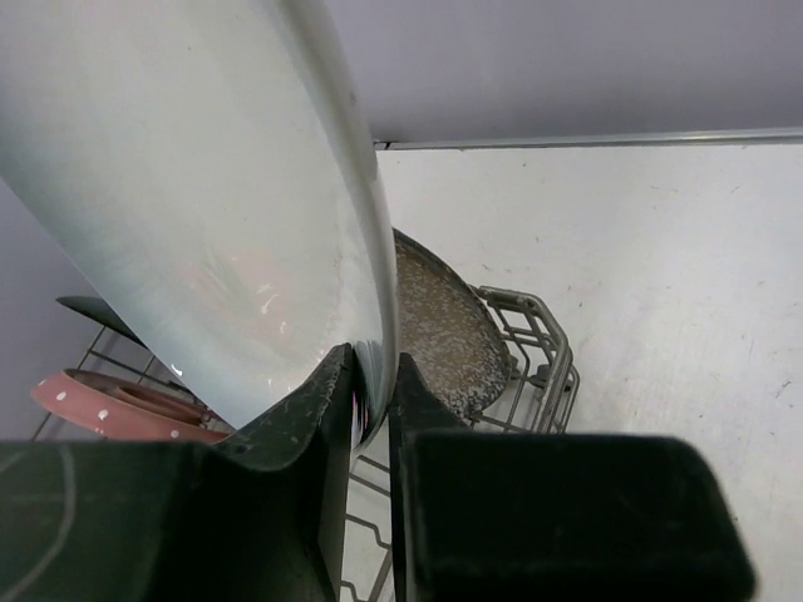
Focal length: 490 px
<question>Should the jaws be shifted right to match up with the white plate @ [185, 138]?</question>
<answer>no</answer>
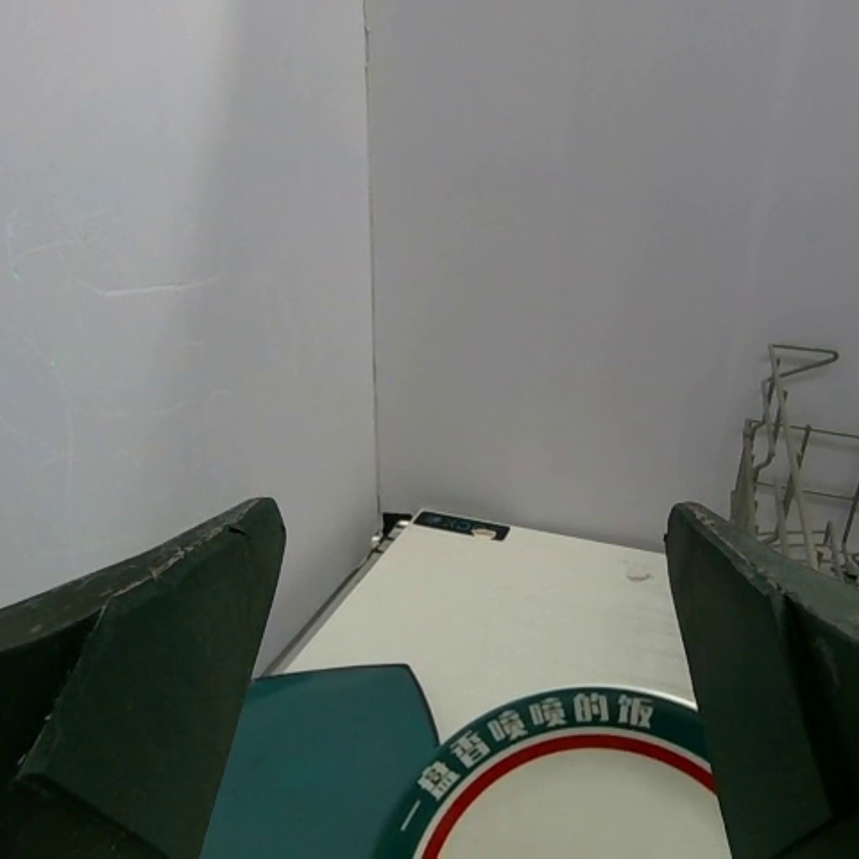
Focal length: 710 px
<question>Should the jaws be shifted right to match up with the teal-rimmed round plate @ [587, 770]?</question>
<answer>yes</answer>
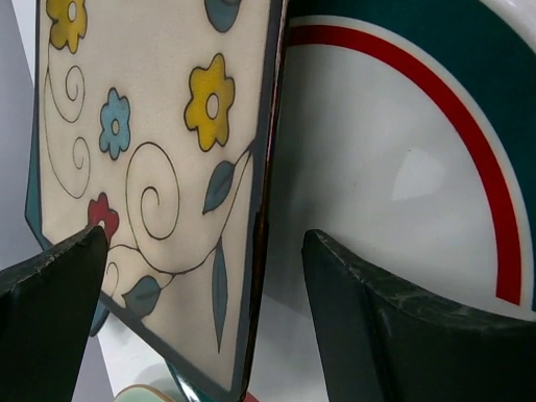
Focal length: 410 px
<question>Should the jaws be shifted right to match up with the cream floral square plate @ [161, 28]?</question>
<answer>no</answer>
